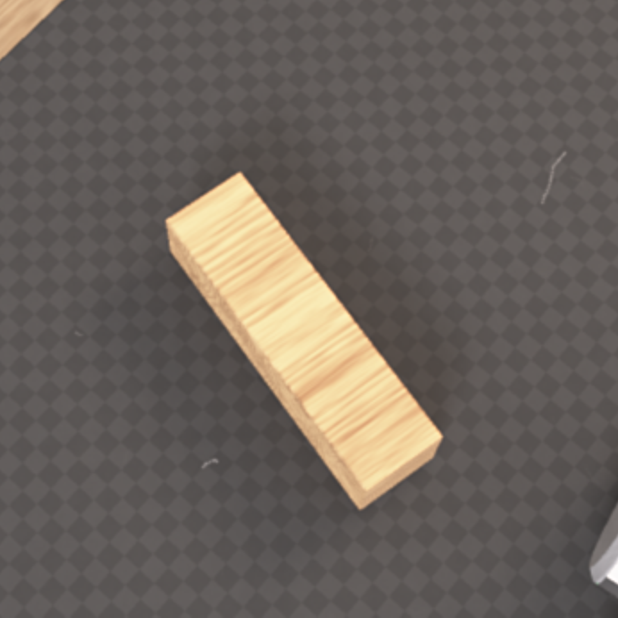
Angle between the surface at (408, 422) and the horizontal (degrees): 0
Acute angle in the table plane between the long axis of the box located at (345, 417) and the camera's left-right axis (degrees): 54
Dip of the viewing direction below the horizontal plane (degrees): 72
